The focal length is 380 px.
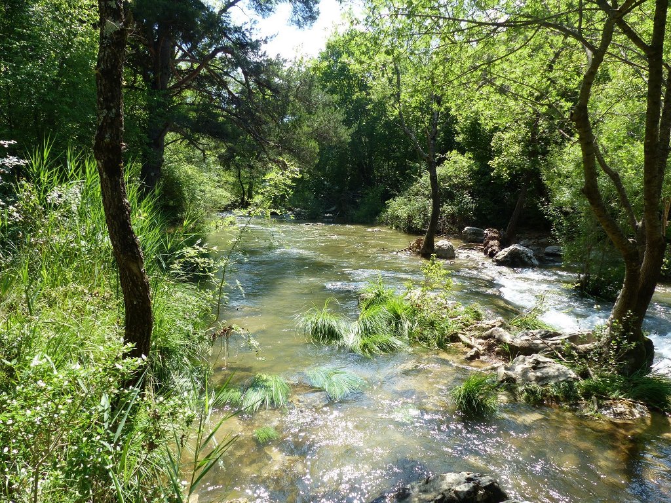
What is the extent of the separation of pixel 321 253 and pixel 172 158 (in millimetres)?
8389

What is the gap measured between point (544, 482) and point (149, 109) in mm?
12572

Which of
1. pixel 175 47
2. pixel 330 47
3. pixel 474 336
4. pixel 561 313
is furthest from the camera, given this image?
pixel 175 47

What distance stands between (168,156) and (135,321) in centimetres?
1759

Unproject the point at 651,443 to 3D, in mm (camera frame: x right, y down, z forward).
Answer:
(3069, 1867, 3713)

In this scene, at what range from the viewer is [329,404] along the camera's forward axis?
434 cm

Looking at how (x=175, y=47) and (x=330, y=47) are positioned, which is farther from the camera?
(x=175, y=47)

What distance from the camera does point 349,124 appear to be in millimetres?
33500

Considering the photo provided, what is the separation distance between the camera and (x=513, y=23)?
431 centimetres

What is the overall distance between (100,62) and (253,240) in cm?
1540

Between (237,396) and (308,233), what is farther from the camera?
(308,233)

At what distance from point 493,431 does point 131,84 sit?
14.2 m

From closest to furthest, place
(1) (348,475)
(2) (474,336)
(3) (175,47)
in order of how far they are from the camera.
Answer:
(1) (348,475), (2) (474,336), (3) (175,47)

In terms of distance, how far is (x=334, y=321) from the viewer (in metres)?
6.43

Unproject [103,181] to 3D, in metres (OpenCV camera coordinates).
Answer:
(-1.45, -0.43, 2.38)

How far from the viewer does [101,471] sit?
202 centimetres

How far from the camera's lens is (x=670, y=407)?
434 cm

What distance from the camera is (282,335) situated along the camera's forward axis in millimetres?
6258

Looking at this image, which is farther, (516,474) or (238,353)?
(238,353)

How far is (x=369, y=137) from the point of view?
32906 millimetres

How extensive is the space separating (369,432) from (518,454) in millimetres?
1376

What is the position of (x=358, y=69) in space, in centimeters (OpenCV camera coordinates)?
(38, -303, 637)

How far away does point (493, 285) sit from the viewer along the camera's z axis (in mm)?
10406
